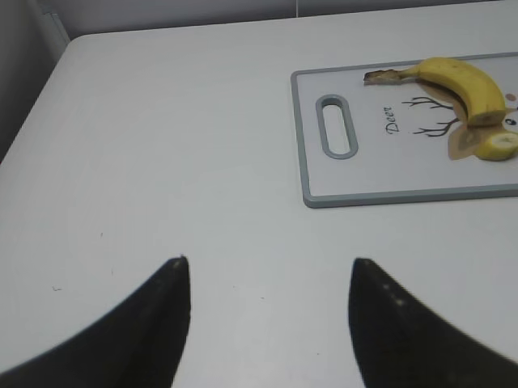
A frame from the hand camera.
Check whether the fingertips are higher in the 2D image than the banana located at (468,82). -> No.
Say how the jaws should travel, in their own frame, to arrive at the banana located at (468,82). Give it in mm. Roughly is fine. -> 232 mm to the right / 18 mm up / 370 mm forward.
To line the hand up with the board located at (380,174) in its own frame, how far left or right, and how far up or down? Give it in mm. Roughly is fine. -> 123 mm to the right / 68 mm down.
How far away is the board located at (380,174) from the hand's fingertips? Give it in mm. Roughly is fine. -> 329 mm.
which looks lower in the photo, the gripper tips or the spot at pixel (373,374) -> The spot at pixel (373,374).
